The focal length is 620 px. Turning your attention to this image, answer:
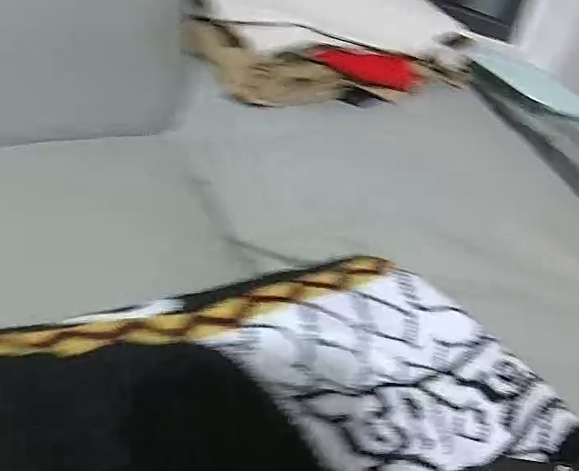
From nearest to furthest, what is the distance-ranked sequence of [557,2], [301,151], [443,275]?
1. [443,275]
2. [301,151]
3. [557,2]

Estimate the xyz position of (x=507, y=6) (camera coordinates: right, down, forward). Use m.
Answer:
(0.488, -0.508, 1.240)

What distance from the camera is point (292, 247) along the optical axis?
1.458 feet

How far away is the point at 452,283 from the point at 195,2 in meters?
0.36

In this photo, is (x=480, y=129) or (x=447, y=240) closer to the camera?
(x=447, y=240)

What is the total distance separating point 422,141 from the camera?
537 millimetres

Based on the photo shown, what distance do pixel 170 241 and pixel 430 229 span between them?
19.3 cm

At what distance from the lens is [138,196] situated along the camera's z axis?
19.21 inches

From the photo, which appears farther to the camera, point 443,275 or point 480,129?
point 480,129

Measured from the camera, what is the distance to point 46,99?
21.18 inches

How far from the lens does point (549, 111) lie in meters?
0.89

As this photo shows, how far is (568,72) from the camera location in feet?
4.02

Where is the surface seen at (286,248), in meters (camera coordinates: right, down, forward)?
(-0.002, 0.009, 0.445)

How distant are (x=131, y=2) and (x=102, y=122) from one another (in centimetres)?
12.3

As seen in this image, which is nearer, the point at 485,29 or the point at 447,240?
the point at 447,240

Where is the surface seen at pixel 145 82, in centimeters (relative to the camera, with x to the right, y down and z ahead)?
(-13.7, -15.3, 58.9)

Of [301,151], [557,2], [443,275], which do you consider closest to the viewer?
[443,275]

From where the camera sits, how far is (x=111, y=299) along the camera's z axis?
38.5 centimetres

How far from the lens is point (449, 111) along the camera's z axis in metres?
0.60

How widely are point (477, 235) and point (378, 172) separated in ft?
0.31

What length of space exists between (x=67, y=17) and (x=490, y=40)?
940mm

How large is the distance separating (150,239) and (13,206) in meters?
0.11

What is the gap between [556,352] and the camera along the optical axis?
0.39 m
